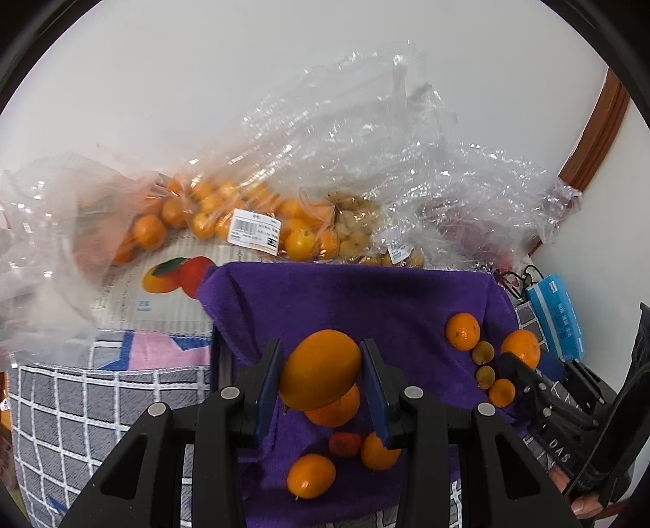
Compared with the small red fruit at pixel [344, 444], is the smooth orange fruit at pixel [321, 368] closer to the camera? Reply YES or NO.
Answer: YES
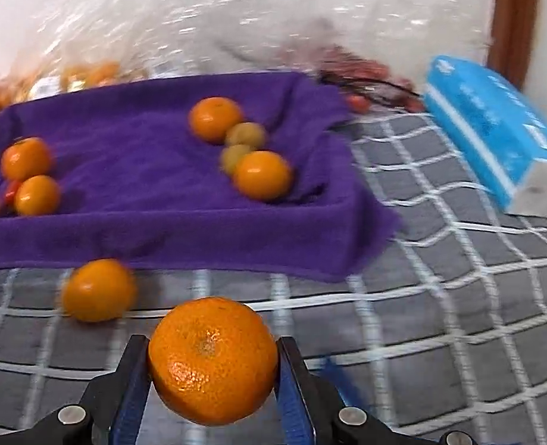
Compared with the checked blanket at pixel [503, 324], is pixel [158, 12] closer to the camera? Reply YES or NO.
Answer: NO
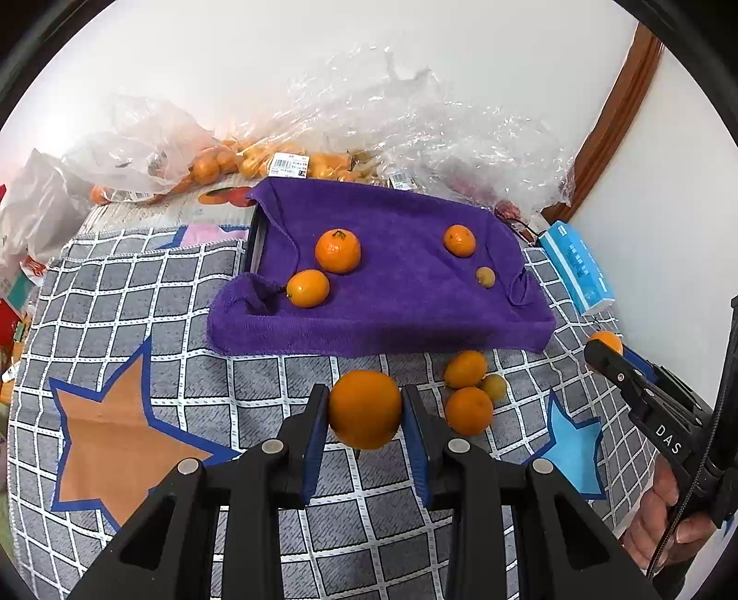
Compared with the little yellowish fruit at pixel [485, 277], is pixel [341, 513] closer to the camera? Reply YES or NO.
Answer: YES
